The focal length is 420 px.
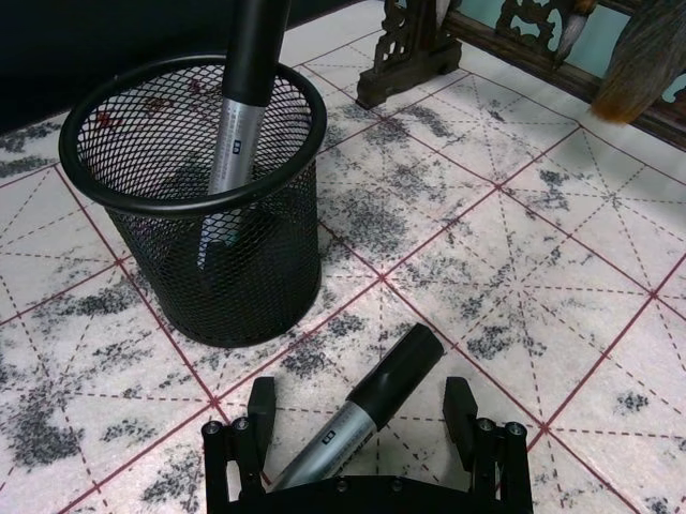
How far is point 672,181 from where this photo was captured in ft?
0.883

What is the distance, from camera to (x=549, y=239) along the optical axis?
23.7cm

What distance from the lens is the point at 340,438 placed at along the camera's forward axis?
159 mm

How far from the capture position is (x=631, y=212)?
25.1 cm

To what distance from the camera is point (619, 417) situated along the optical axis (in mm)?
179

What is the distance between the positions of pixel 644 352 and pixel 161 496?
8.62 inches

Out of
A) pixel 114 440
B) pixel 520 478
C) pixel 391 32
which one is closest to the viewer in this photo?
pixel 520 478

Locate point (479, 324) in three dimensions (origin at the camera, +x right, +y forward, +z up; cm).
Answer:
(6.8, 20.4, -3.3)

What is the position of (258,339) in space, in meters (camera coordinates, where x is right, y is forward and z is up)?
(-0.037, 0.194, -0.038)

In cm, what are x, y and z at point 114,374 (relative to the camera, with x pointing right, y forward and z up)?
(-10.0, 18.5, -5.2)

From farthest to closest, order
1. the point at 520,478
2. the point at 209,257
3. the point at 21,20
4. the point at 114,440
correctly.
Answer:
the point at 21,20
the point at 114,440
the point at 209,257
the point at 520,478

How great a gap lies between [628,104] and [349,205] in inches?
5.82

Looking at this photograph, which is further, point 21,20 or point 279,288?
point 21,20

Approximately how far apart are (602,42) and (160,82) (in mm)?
229

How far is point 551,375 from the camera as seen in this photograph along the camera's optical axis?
7.47 inches

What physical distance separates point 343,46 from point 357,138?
128 mm

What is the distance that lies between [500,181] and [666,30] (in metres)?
0.109

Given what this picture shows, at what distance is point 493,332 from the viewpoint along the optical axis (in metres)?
0.202

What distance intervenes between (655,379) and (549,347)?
4.7 centimetres

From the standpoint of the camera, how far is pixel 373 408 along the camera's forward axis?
166 millimetres

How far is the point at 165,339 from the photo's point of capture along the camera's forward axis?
19.6 centimetres

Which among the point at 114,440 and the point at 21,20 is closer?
the point at 114,440

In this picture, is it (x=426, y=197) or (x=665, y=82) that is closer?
(x=665, y=82)
